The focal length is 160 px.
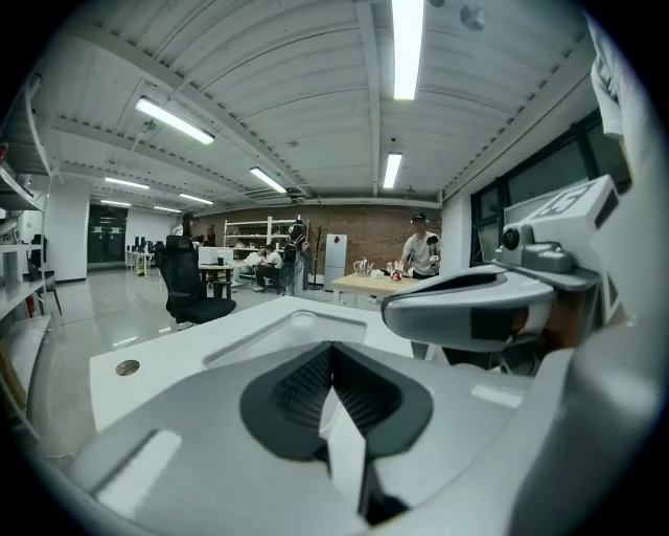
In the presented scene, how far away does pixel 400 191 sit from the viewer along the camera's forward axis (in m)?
3.684

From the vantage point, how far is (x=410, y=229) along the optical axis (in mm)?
3804

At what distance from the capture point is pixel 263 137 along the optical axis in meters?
1.920

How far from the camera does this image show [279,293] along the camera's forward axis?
3.325 meters

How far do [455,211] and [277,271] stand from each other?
410.9 centimetres

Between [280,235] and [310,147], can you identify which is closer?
[310,147]

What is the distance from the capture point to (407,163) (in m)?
2.493

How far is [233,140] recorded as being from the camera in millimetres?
1864

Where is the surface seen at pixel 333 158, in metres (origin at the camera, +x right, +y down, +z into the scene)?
(-0.013, -1.971, 2.544)

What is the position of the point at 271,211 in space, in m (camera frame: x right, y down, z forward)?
(-1.949, -1.691, 4.521)

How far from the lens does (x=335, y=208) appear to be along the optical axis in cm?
416.9

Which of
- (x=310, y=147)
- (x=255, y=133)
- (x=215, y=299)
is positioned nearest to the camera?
(x=215, y=299)

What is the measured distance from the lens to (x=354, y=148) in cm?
220.3

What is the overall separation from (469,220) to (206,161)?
5.585 m

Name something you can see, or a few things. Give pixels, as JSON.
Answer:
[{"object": "dish", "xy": [304, 319]}]

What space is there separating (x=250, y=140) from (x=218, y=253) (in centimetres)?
173.3

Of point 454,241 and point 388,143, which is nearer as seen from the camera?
point 388,143

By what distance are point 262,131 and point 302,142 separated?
0.640 meters
